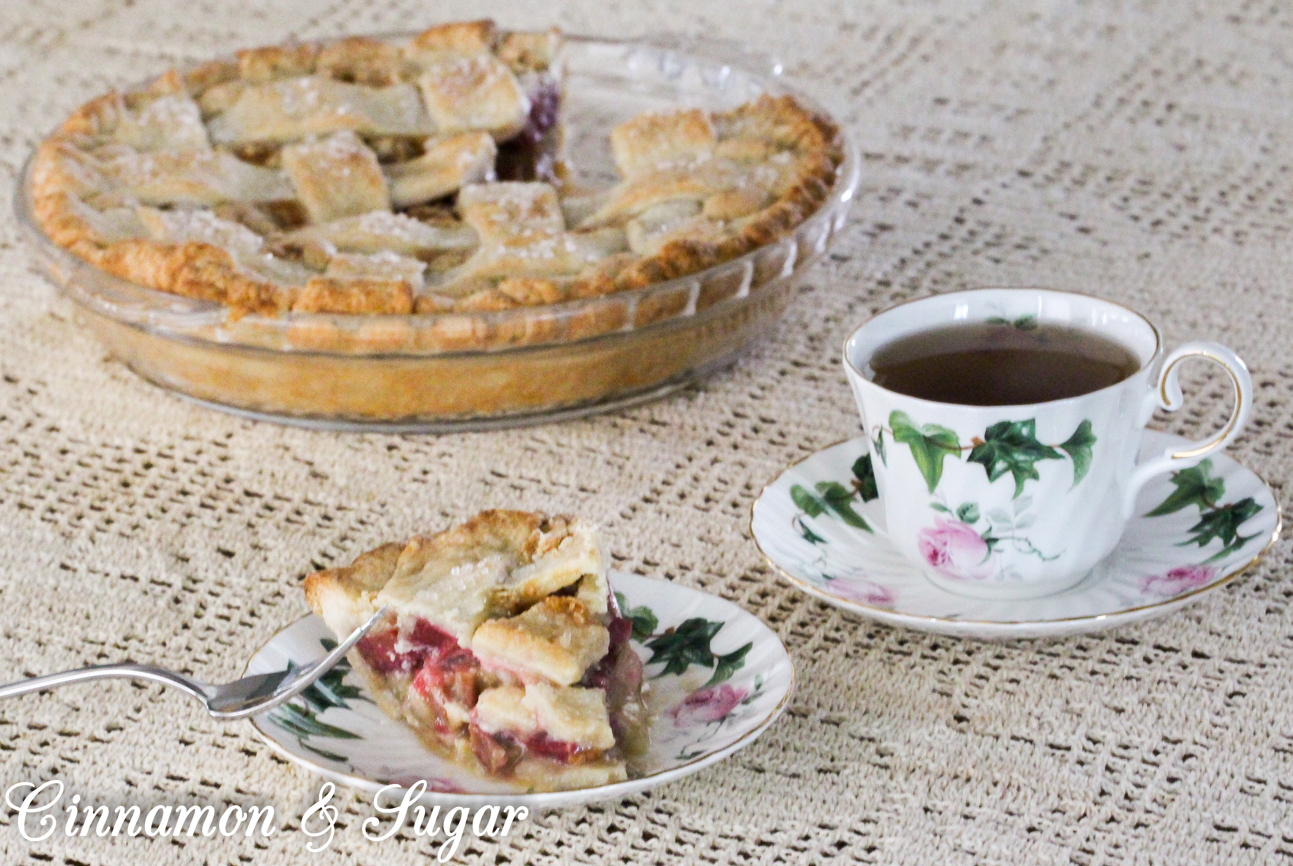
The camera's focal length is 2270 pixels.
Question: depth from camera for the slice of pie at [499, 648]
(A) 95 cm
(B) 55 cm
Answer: B

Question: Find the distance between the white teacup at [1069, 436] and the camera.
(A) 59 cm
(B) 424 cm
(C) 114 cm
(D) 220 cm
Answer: A

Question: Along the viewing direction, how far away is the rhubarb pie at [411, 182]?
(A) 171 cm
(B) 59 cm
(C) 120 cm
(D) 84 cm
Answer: D

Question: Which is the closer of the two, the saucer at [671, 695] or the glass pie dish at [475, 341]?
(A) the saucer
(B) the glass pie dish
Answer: A

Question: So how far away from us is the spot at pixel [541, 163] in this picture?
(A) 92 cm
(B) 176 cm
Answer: A

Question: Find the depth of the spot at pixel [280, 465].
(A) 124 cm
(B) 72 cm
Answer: B

